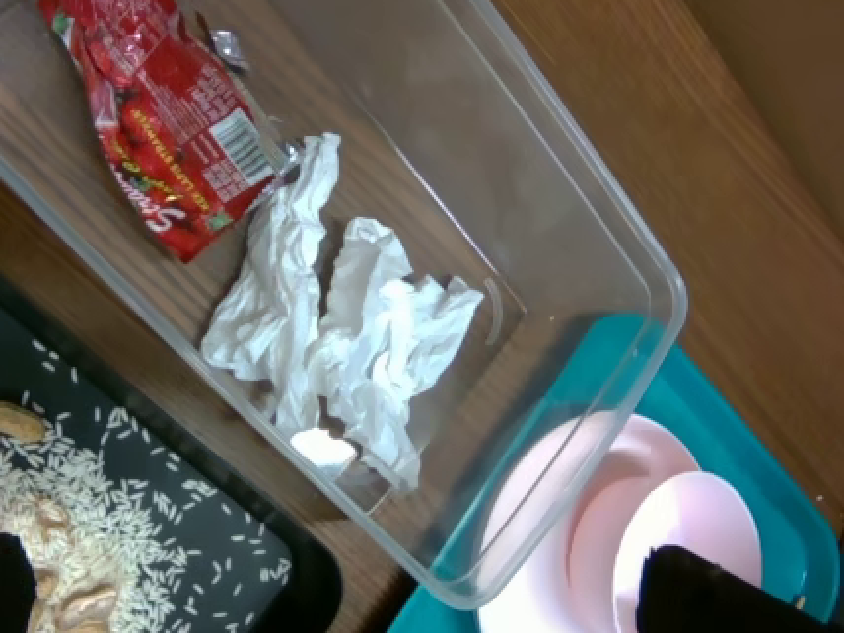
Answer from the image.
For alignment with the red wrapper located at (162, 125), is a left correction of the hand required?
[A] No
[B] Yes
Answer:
B
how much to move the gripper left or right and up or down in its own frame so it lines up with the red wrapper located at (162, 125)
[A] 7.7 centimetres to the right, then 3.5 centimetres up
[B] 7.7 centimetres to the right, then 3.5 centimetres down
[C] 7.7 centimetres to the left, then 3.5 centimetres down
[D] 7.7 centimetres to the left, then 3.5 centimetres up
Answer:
D
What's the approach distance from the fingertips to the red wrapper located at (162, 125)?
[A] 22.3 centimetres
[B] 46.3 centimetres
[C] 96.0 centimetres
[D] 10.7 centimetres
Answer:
A
